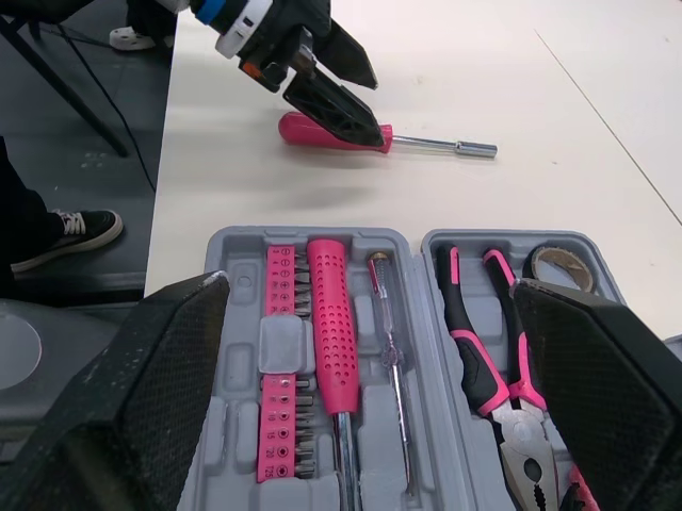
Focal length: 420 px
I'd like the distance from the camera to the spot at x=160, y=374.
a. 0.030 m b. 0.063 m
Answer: b.
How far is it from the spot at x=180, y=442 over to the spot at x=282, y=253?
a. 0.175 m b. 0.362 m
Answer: a.
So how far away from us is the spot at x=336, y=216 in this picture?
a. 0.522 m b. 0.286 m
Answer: b.
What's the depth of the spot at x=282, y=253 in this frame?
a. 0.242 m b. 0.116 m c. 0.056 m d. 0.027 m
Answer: a.
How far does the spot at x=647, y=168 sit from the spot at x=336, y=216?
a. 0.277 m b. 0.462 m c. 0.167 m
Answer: a.
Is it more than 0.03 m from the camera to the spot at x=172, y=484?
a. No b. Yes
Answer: b.
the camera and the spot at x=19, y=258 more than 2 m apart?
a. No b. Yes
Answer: a.
